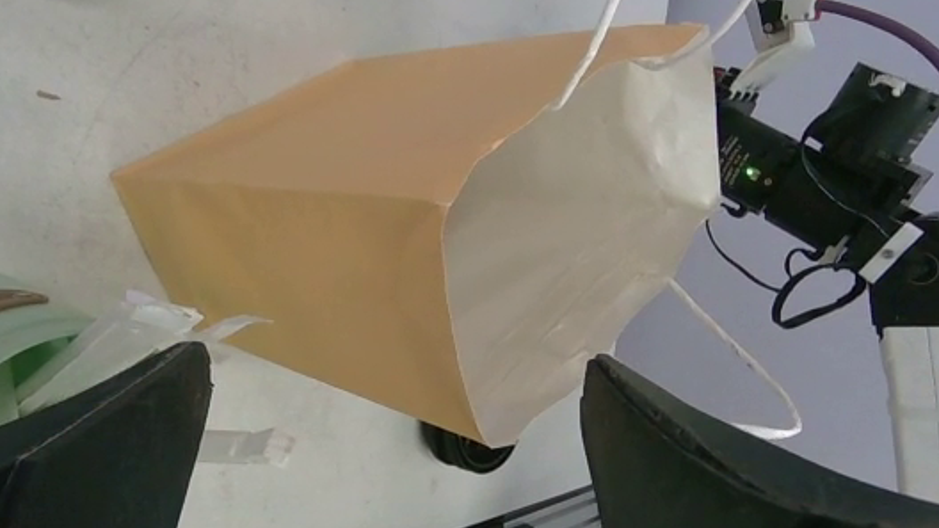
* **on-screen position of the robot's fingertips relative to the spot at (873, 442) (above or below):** above
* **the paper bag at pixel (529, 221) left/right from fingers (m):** 0.07 right
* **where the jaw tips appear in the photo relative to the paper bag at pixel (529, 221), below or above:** below
